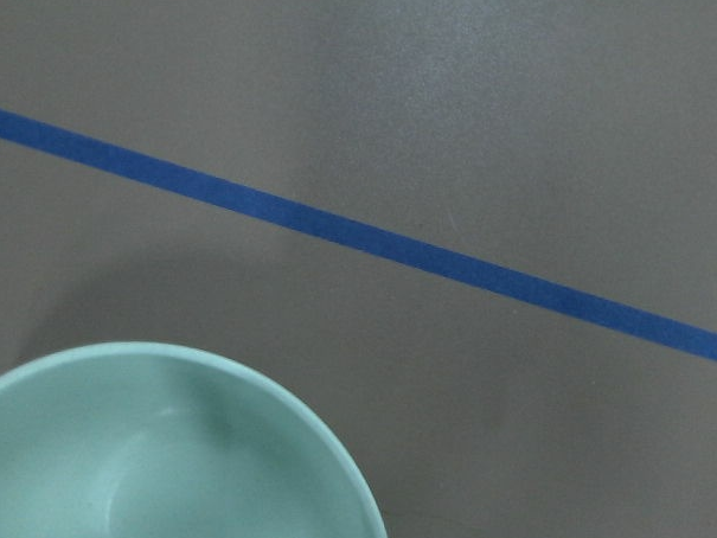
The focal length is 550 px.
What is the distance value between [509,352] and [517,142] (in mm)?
78

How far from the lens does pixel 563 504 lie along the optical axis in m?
0.200

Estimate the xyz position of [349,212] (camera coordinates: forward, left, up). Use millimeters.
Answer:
(200, 3, 21)

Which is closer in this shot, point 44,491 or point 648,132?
point 44,491

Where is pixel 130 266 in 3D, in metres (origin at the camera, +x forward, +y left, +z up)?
(0.196, 0.082, 0.001)

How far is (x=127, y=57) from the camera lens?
198mm

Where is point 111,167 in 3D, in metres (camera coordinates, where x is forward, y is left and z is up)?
(0.197, 0.089, 0.037)

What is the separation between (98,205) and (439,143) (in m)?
0.125

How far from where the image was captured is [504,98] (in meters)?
0.203

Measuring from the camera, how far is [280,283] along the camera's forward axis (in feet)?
0.650

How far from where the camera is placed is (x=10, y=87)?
0.643 feet

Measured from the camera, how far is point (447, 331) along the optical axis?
0.656ft

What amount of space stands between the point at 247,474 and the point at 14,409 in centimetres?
7.5

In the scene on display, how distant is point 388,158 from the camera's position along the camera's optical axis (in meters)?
0.201

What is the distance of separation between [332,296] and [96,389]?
82 millimetres

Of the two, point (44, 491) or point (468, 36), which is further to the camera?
point (468, 36)

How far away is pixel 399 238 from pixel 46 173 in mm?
129

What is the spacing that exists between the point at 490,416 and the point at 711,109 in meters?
0.143

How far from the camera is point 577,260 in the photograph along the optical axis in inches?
7.98

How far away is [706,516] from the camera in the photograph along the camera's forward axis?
203 millimetres
